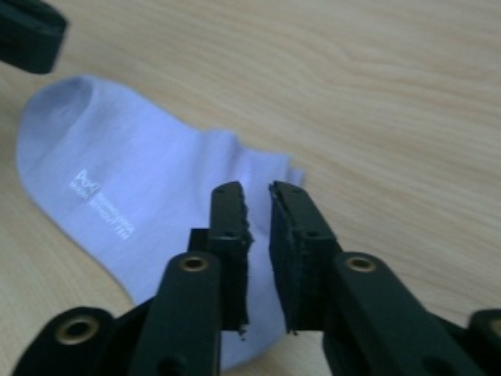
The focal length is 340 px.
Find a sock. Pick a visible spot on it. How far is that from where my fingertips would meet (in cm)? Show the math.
Where the fingertips would meet: pixel (253, 207), depth ≈ 11.2 cm
Sock: pixel (122, 169), depth ≈ 17.6 cm
Forward = object depth − fingertip depth = 17.6 − 11.2 = 6.4 cm
Right of the fingertips ≈ -6.2 cm
Down from the fingertips ≈ -1.6 cm
Straight-line distance = √(forward² + right² + down²) = √(6.4² + (-6.2)² + (-1.6)²) = 9.1 cm
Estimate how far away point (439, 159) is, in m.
0.16
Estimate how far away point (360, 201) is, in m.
0.15
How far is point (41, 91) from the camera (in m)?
0.20
